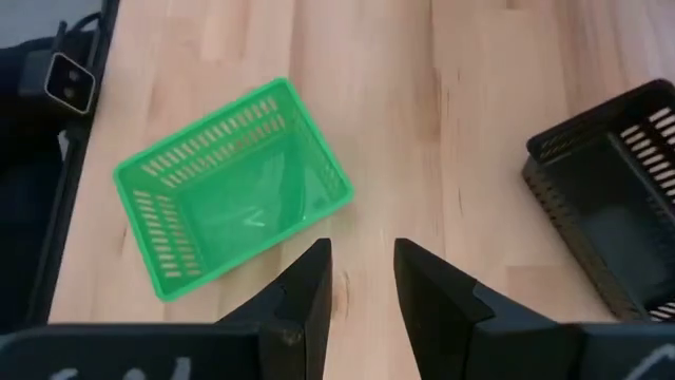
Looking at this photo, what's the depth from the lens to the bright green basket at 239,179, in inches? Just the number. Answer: 12.0
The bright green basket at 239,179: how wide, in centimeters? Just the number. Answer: 15.0
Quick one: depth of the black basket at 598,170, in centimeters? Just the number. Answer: 28.0
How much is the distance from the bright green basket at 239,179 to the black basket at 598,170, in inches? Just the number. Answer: 12.0
